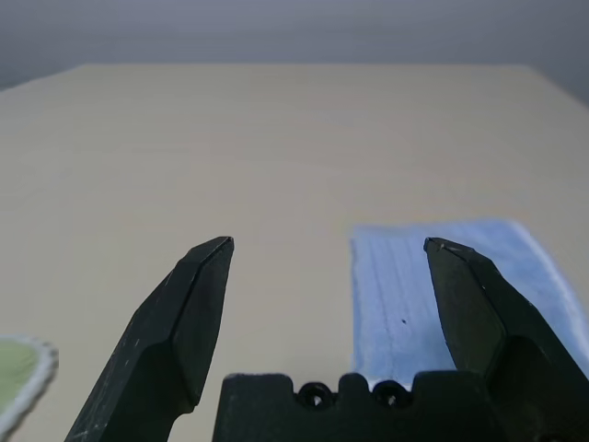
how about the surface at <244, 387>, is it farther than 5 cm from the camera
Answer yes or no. Yes.
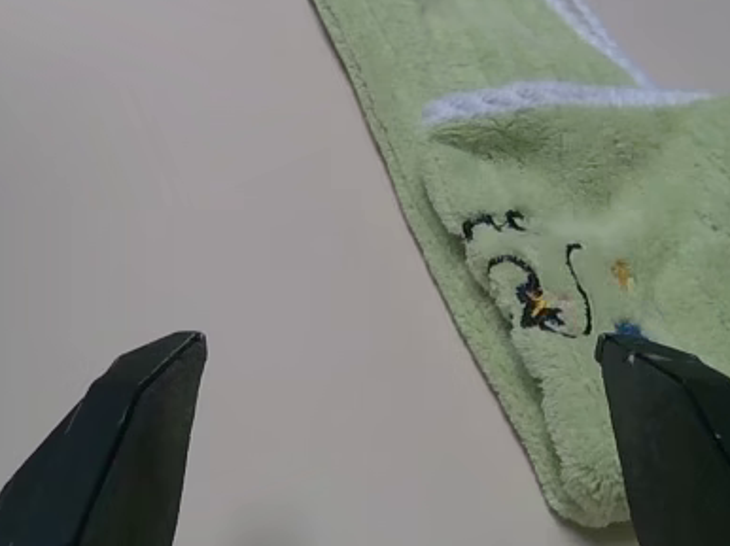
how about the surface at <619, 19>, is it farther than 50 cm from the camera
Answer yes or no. No.
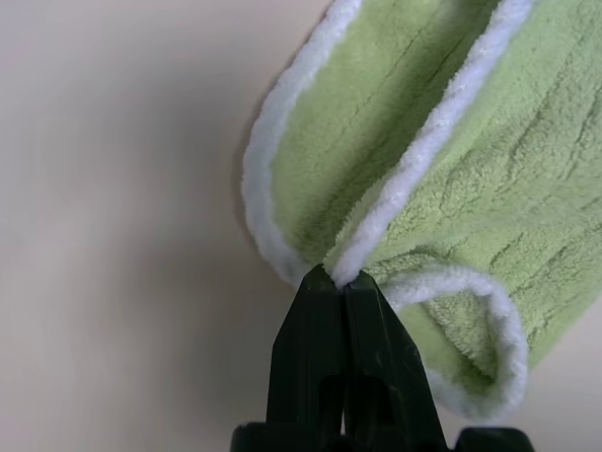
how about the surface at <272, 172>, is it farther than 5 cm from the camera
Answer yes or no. Yes.
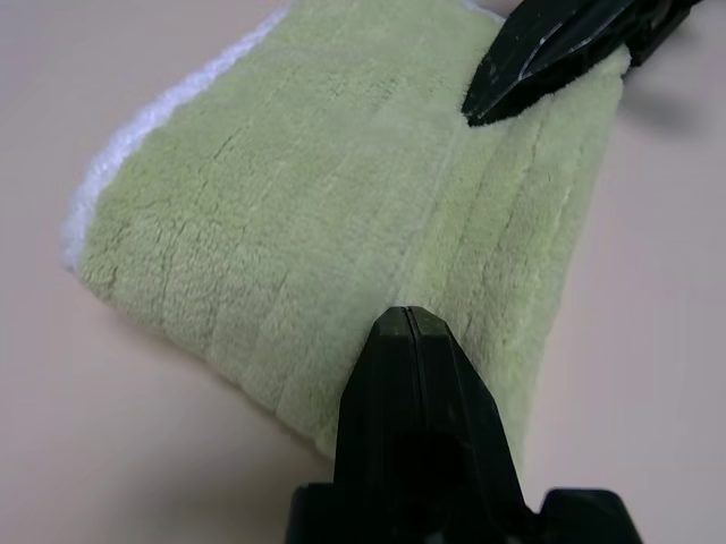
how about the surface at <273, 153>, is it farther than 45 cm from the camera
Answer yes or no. No.
